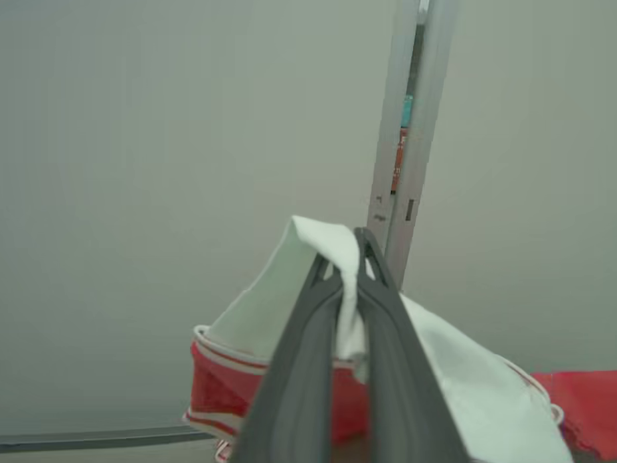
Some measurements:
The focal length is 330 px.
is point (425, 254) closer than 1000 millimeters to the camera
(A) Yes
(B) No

A

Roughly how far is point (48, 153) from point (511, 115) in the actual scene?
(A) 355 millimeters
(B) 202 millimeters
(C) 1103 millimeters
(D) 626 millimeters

D

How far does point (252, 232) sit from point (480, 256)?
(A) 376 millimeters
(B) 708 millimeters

A

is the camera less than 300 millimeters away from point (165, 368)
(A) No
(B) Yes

A

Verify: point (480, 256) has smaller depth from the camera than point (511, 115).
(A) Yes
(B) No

B

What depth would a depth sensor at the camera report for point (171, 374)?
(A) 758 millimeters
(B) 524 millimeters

B

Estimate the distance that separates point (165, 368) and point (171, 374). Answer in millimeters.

14 millimeters.

